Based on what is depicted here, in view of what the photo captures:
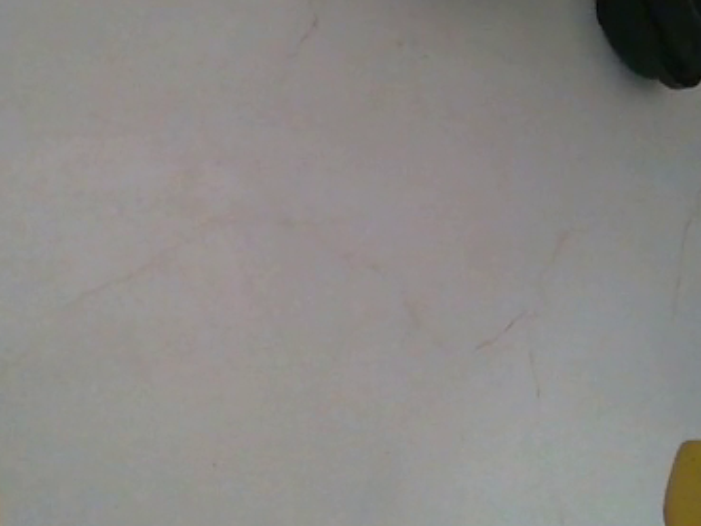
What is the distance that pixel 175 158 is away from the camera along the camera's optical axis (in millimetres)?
238

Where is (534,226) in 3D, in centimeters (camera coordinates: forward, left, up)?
(35.0, -8.5, 1.7)

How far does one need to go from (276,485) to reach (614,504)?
0.20m

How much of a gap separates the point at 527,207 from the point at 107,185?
0.20 meters

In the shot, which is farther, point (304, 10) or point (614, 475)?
point (614, 475)

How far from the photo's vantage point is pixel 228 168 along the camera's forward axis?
0.25 meters

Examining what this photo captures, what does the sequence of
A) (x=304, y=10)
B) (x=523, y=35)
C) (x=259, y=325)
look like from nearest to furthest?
(x=259, y=325)
(x=304, y=10)
(x=523, y=35)

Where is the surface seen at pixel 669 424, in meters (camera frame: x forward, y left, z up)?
(0.407, -0.168, -0.084)

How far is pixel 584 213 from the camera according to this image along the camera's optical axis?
376 mm

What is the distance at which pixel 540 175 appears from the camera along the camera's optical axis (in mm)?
357

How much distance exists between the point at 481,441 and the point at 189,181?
0.539ft

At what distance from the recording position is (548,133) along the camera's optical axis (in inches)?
14.29

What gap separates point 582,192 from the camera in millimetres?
377

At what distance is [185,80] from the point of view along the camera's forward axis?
24.2 centimetres

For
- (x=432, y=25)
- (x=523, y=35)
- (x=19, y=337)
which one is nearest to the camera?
(x=19, y=337)

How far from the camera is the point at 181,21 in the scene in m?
0.24

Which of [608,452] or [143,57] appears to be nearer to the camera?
[143,57]

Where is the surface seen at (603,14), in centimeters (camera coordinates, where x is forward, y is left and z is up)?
(39.5, -13.5, 13.3)

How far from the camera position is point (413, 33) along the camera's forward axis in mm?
311

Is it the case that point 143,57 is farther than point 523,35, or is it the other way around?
point 523,35

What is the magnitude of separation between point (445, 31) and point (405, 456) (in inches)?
7.04

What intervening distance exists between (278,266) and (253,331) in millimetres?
24

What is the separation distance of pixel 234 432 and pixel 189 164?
88 mm
